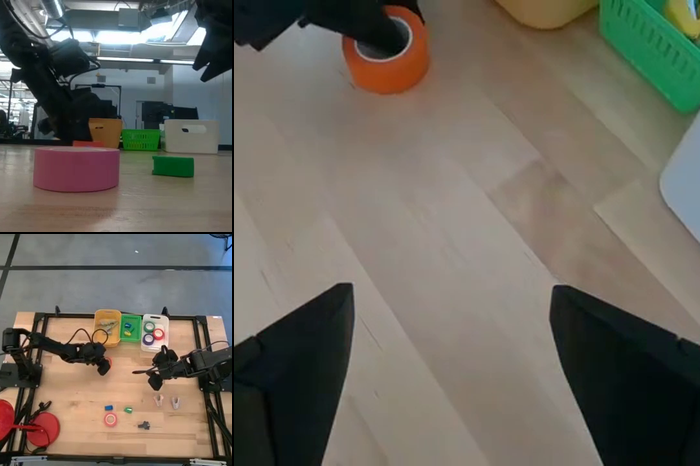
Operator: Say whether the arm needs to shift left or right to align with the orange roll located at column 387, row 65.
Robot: left
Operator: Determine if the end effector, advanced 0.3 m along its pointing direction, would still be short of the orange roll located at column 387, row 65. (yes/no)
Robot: No.
